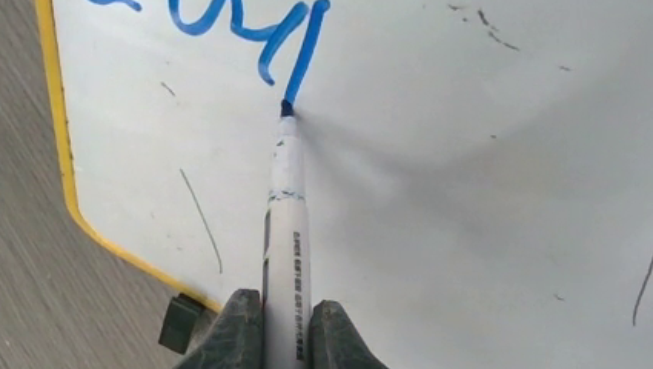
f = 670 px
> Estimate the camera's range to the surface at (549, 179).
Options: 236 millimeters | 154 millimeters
154 millimeters
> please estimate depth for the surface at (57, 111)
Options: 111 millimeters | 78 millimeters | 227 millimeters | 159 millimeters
227 millimeters
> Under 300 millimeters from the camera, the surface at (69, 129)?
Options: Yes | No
Yes
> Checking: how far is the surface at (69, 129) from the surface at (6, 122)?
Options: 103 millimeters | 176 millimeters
103 millimeters
